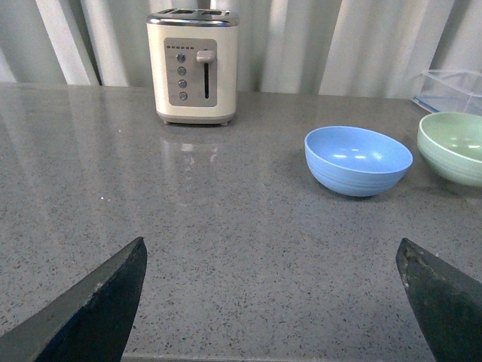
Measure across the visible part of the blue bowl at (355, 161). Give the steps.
True size ≈ 11.5 cm
Edge pixels: (305, 154), (406, 169)
Apparent size = √((406 - 305)² + (169 - 154)²) = 102 px
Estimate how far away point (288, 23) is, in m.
0.694
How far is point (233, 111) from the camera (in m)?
0.569
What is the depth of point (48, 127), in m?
0.546
